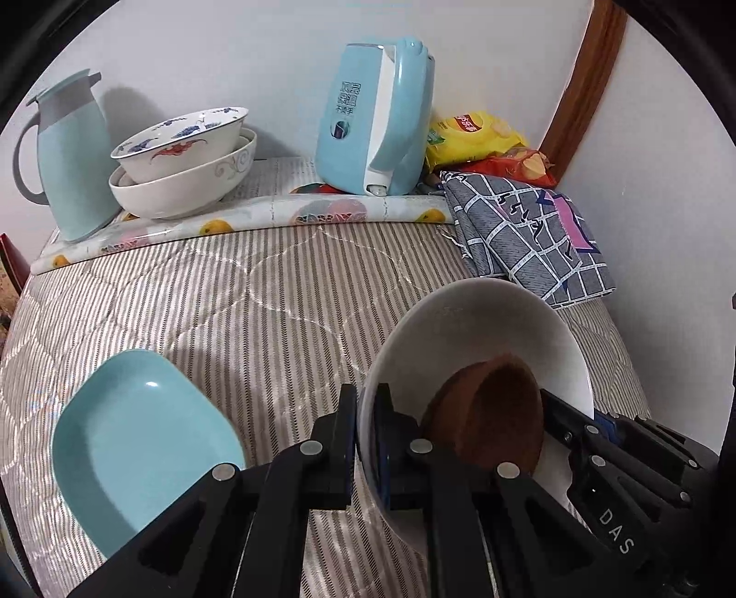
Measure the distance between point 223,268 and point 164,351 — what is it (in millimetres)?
99

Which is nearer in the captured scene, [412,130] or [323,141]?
[412,130]

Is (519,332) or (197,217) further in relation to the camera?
(197,217)

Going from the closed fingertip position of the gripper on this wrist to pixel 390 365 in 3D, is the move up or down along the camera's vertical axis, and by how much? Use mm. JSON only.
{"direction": "up", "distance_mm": 18}

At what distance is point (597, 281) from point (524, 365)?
34.0 cm

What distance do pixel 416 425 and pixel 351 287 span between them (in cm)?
18.6

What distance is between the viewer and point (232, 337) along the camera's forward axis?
0.693ft

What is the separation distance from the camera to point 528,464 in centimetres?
10.7

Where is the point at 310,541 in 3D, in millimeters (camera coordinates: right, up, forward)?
(-35, -144, 141)

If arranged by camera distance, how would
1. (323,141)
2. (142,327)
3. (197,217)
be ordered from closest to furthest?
(142,327) → (197,217) → (323,141)

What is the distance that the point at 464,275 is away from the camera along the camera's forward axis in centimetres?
29.5

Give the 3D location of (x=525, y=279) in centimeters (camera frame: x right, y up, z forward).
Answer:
(16.1, 4.0, 24.8)

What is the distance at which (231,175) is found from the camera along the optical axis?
9.69 inches

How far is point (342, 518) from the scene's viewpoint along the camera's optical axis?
153mm

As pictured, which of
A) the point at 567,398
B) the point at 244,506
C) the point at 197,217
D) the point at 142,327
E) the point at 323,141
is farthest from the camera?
the point at 323,141

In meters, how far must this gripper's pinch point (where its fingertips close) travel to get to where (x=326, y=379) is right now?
0.082

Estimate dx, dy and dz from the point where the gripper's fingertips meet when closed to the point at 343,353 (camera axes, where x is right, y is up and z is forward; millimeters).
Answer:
(-16, 9, 92)

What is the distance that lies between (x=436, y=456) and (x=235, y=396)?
16.3 centimetres

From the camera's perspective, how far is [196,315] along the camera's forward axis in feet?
0.706

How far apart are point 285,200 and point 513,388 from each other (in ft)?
0.893

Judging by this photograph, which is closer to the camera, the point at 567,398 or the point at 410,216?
the point at 567,398

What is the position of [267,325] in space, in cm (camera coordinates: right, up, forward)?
(-7.8, -0.4, 22.3)

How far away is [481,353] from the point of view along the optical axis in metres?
0.135

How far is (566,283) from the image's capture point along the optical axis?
31.2 centimetres

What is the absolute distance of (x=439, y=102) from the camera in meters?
0.361

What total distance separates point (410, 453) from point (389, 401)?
0.023 m

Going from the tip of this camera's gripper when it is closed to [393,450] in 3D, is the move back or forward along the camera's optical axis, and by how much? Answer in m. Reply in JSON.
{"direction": "back", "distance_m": 0.054}
